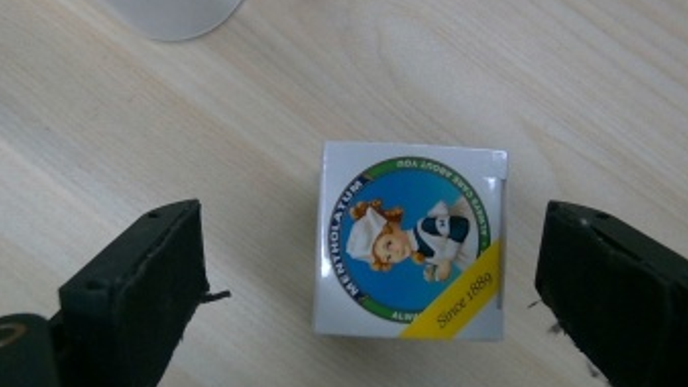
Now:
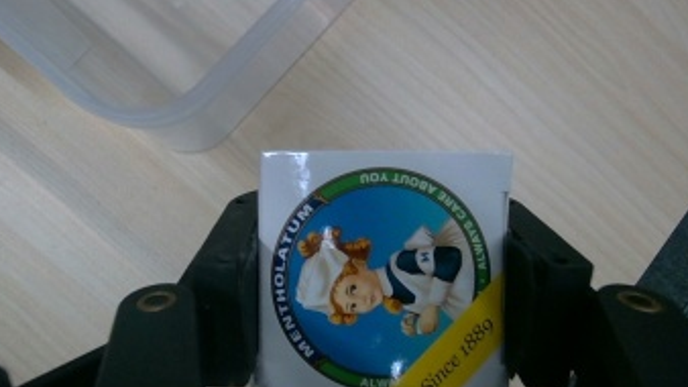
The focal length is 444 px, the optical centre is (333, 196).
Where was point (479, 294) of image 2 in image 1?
moved
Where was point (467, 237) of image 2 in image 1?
moved
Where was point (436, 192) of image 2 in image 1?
moved
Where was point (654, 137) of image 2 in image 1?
out of view
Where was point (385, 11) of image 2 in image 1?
out of view
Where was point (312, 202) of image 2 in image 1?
moved
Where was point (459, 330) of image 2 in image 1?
moved
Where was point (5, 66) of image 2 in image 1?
out of view
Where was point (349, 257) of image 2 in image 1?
moved
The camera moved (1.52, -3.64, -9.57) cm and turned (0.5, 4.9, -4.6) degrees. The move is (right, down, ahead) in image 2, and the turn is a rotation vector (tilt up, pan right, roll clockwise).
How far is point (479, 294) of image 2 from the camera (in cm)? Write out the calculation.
In image 1: it moved, so can't triangulate
Depth ~ 8.0 cm
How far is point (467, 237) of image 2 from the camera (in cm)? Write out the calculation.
In image 1: it moved, so can't triangulate
Depth ~ 8.1 cm
